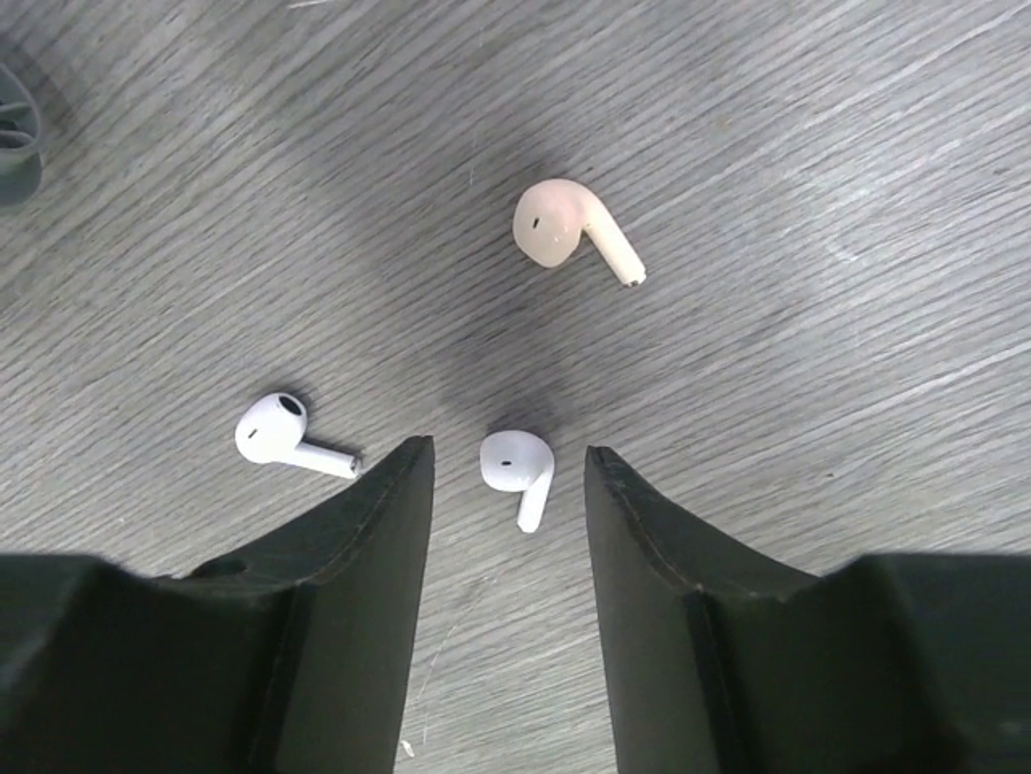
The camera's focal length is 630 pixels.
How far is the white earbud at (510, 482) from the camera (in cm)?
16.2
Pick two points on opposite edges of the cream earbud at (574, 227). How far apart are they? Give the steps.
Physical size ≈ 2.5 cm
Edges: (516, 214), (626, 239)
Size in pixels = √((626 − 516)² + (239 − 214)²) = 113 px
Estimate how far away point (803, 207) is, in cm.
13.4
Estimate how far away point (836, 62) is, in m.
0.122
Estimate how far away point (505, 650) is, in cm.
19.5
